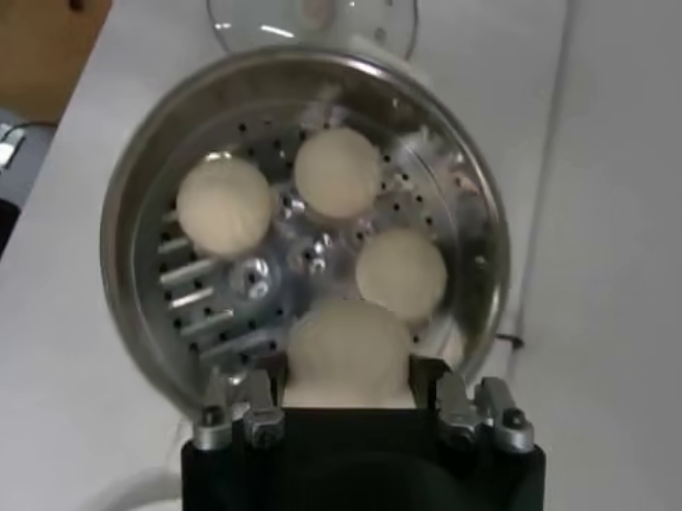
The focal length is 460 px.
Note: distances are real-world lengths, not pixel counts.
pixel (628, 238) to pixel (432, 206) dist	22.0 centimetres.
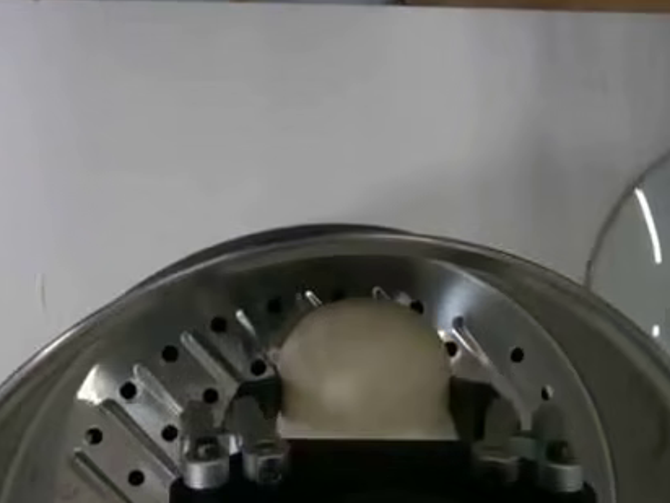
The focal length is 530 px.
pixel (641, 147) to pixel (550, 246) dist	11.0 centimetres.
